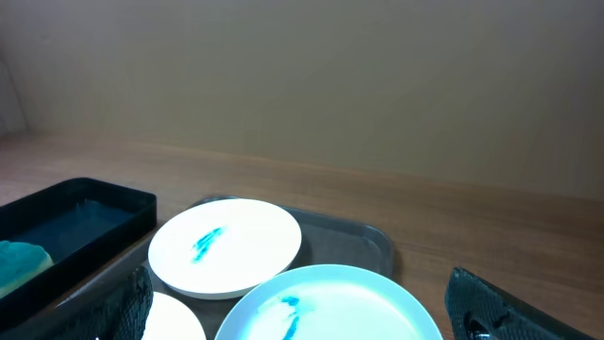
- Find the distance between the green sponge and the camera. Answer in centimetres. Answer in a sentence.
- The photo places the green sponge at a depth of 32.7 centimetres.
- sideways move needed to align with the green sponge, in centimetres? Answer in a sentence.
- The TCP must translate sideways to align with the green sponge, by 29.6 centimetres to the left.
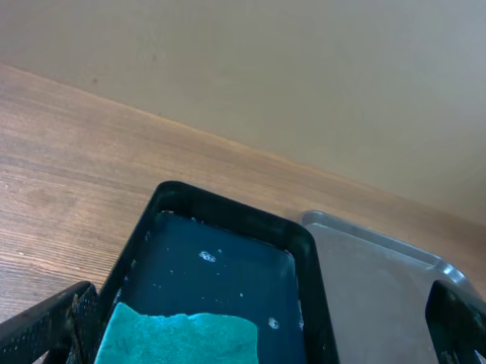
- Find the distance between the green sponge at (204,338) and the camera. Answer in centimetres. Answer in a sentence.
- The photo places the green sponge at a depth of 23.3 centimetres.
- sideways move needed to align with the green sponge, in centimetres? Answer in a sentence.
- The TCP must translate sideways to align with the green sponge, by 4.2 centimetres to the left.
